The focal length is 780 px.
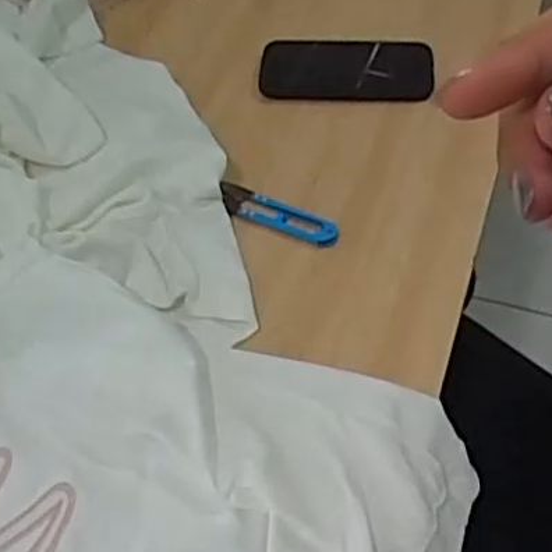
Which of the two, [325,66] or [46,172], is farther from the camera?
[325,66]

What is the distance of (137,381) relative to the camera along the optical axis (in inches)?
19.62

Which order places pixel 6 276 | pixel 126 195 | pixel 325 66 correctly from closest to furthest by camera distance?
1. pixel 6 276
2. pixel 126 195
3. pixel 325 66

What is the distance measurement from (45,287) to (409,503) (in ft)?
0.908

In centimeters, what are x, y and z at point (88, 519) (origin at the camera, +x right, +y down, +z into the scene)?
(-11.3, 14.7, 46.3)

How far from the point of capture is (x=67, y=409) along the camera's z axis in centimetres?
49.9

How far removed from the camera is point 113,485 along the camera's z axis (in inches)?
18.69

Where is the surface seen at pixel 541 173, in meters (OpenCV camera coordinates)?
(0.076, -0.030, 0.236)

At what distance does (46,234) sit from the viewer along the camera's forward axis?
57.3 cm

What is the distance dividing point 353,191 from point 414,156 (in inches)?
2.31

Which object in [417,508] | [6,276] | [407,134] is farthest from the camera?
[407,134]

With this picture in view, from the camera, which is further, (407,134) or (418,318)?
(407,134)

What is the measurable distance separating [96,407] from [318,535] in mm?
160

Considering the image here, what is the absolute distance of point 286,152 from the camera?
693 mm

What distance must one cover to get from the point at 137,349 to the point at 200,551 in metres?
0.136

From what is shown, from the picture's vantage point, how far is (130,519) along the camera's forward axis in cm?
46.2

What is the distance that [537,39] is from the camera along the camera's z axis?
0.762 ft

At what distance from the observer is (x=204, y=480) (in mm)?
466

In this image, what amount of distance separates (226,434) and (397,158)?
0.287m

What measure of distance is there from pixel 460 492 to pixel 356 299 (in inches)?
5.94

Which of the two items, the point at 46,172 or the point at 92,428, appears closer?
the point at 92,428

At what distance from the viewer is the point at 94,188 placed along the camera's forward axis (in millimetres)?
609

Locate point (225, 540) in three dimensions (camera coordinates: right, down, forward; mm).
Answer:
(-30, 153, 451)
